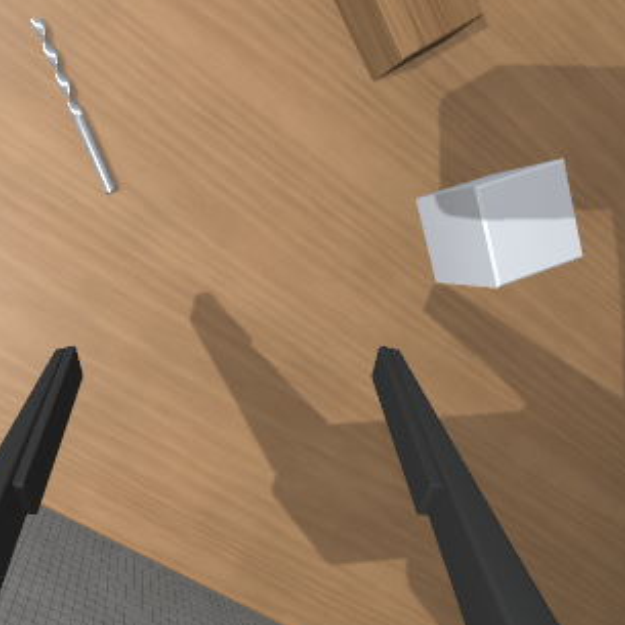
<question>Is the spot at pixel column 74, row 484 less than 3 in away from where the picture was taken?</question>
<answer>no</answer>
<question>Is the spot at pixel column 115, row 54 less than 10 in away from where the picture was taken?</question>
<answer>yes</answer>
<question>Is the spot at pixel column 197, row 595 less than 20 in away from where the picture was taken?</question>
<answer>no</answer>
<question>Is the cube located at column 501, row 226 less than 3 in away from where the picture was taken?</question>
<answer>no</answer>
